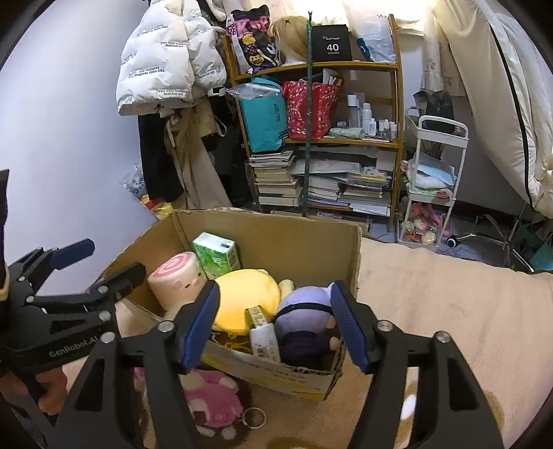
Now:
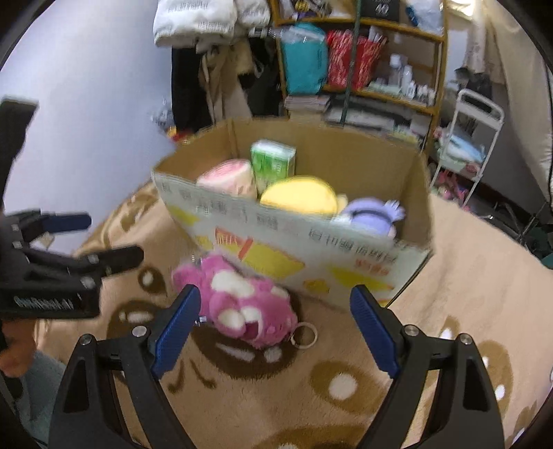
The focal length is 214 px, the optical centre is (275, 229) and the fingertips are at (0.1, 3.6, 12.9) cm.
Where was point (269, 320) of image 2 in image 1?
[215, 410]
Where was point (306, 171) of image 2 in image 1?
[250, 258]
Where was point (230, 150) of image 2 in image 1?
[180, 240]
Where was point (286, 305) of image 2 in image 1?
[232, 395]
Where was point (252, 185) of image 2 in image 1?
[201, 277]
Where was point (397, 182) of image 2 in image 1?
[342, 258]
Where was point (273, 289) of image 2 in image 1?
[221, 380]
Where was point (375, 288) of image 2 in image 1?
[303, 388]
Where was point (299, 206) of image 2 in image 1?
[239, 301]
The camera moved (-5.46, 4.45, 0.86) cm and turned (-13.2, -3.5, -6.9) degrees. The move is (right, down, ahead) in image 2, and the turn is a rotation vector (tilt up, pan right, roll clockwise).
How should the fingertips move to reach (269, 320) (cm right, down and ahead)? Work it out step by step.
In image 1: (215, 410)
Lens distortion: too large to triangulate
Depth by eye ≈ 15.6 cm
Right of the camera ≈ -0.4 cm
Down from the camera ≈ 7.1 cm
Offset = (right, down, depth) − fingertips = (-0.4, 7.1, 15.6) − (0.1, 3.6, 12.9) = (-0.5, 3.5, 2.7) cm
Between the fingers? no
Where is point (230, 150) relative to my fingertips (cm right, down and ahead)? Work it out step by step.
In image 1: (180, 240)
Lens distortion: too large to triangulate
Depth by eye ≈ 27.9 cm
Right of the camera ≈ -6.2 cm
Down from the camera ≈ -11.0 cm
Offset = (right, down, depth) − fingertips = (-6.2, -11.0, 27.9) − (0.1, 3.6, 12.9) = (-6.3, -14.6, 15.0) cm
Between the fingers? no
